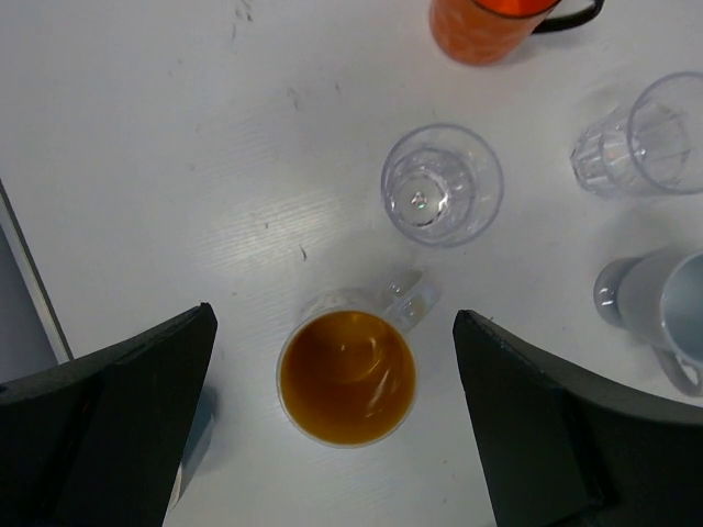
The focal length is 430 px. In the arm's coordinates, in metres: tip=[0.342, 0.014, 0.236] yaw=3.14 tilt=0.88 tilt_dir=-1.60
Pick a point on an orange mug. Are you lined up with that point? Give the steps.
Orange mug: pixel (477, 32)
Going straight down, the gripper lands at: (337, 285)
Offset right in the picture ~ 0.103 m
Offset up in the picture ~ 0.193 m
Picture right, in the arm's axes = (cos(yaw), sin(yaw)) = (cos(3.14), sin(3.14)) = (-1.000, 0.002)
Picture up, in the arm's axes = (-sin(yaw), cos(yaw)) = (-0.002, -1.000)
Move = offset right * picture right + offset up * picture up = 0.103 * (-1.000, 0.002) + 0.193 * (-0.002, -1.000) = (-0.103, -0.193) m
New position = tip + move = (0.342, 0.014) + (-0.103, -0.193) = (0.239, -0.179) m
Distance to move = sqrt((-0.103)**2 + (-0.193)**2) = 0.219 m
Lined up (within 0.02 m)? 0.219 >= 0.02, so no
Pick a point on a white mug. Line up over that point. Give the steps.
White mug: pixel (648, 295)
Going straight down, the gripper lands at: (337, 285)
Offset right in the picture ~ 0.225 m
Offset up in the picture ~ -0.002 m
Picture right, in the arm's axes = (cos(yaw), sin(yaw)) = (cos(3.14), sin(3.14)) = (-1.000, 0.002)
Picture up, in the arm's axes = (-sin(yaw), cos(yaw)) = (-0.002, -1.000)
Move = offset right * picture right + offset up * picture up = 0.225 * (-1.000, 0.002) + (-0.002) * (-0.002, -1.000) = (-0.225, 0.002) m
New position = tip + move = (0.342, 0.014) + (-0.225, 0.002) = (0.117, 0.016) m
Distance to move = sqrt((-0.225)**2 + 0.002**2) = 0.225 m
Lined up to begin with (within 0.02 m)? 0.225 >= 0.02, so no
